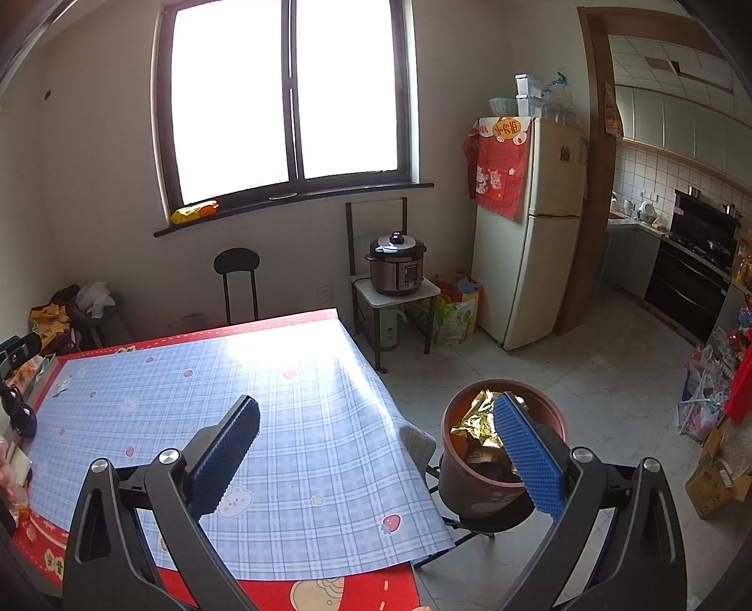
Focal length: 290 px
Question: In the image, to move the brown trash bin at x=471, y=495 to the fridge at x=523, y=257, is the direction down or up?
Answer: up

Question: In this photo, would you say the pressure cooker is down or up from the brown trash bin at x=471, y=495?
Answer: up

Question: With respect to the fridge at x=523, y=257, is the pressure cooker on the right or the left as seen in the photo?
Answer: left

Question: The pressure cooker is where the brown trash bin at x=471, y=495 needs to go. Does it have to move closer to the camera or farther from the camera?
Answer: farther

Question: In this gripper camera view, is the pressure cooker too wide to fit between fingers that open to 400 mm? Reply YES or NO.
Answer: NO

